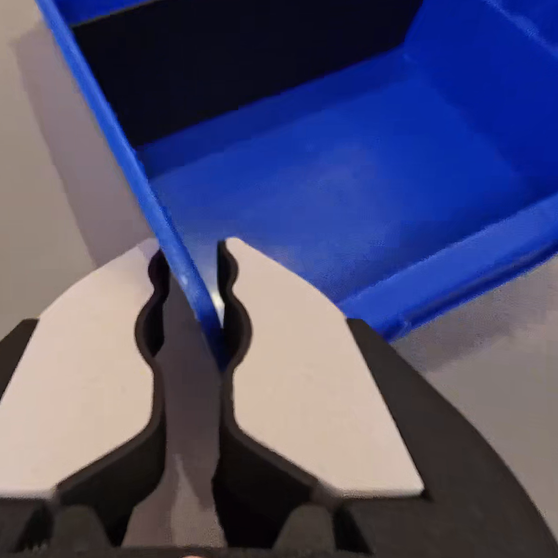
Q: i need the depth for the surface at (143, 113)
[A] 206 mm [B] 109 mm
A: [A] 206 mm
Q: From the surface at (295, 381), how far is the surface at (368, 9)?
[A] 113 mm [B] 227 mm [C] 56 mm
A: [B] 227 mm
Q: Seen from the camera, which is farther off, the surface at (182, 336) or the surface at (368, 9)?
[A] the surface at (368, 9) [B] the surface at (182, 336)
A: [A] the surface at (368, 9)
